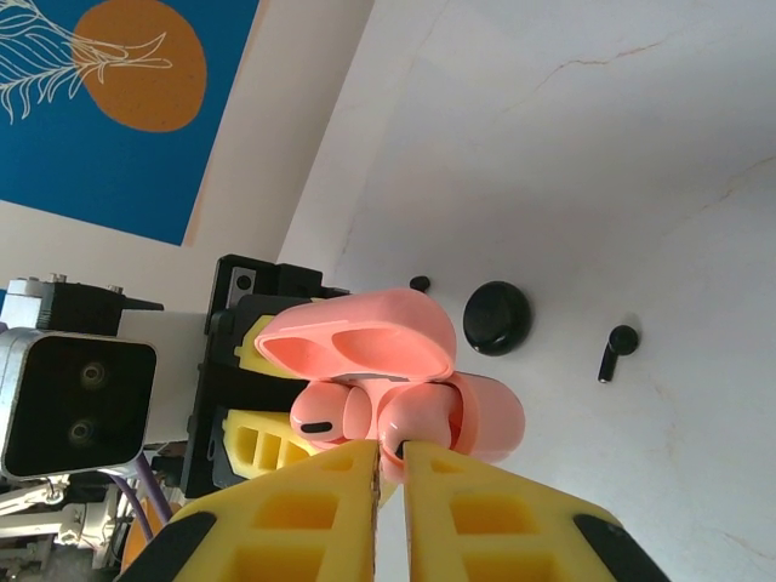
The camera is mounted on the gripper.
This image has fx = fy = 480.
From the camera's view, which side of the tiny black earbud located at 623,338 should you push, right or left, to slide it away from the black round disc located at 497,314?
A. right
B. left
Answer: B
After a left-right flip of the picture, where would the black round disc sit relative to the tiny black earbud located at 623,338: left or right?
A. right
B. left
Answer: A
